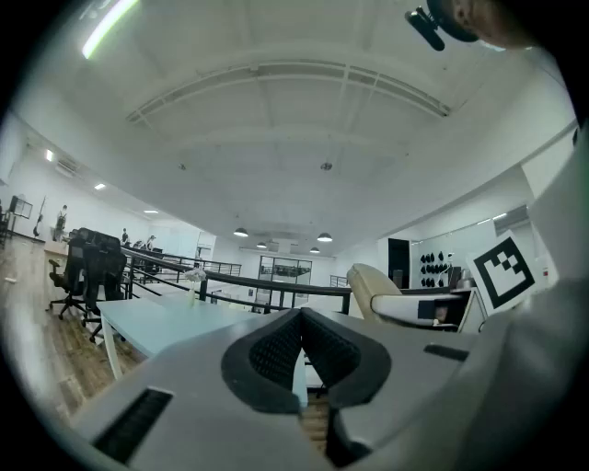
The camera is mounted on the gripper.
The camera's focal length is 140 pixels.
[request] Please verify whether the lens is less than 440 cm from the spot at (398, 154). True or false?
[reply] True.
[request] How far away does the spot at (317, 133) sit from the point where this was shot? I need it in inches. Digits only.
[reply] 87.5
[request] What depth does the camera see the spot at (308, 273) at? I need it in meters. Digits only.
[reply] 7.922
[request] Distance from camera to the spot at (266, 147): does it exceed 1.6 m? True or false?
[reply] True.
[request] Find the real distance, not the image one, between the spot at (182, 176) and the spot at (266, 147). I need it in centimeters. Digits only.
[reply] 271.4
